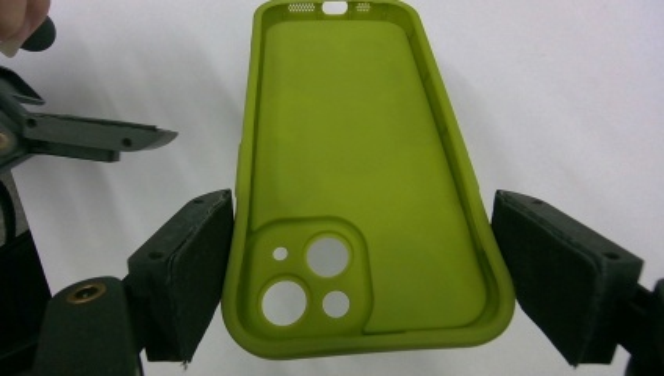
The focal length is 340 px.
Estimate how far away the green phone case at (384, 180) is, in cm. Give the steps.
Physical span ≈ 6.6 cm
Endpoints: (237, 180), (475, 180)
Apparent span = 475 - 237 = 238 px
Distance = focal length × physical span / apparent span = 340 × 6.6 / 238 = 9.4 cm
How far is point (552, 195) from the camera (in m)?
0.196
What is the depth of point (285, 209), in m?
0.093
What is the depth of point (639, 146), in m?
0.205
